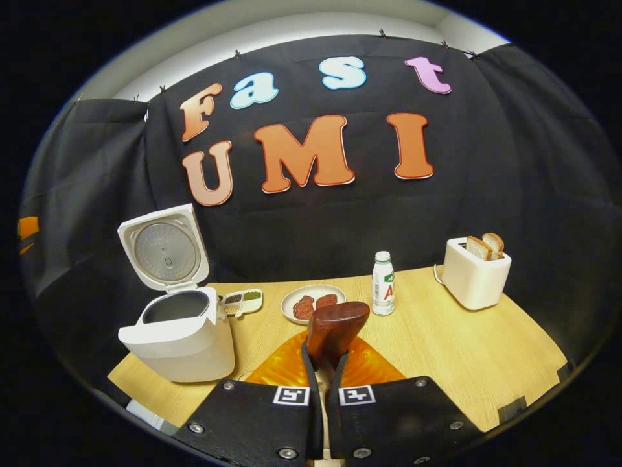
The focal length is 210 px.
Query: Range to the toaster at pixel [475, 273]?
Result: Roughly 36.7 cm.
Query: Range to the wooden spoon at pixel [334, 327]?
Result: Roughly 9.1 cm.
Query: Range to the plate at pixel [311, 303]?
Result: Roughly 60.7 cm.
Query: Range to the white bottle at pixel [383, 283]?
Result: Roughly 47.4 cm.
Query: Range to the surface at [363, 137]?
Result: Roughly 66.3 cm.
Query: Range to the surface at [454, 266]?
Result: Roughly 47.9 cm.
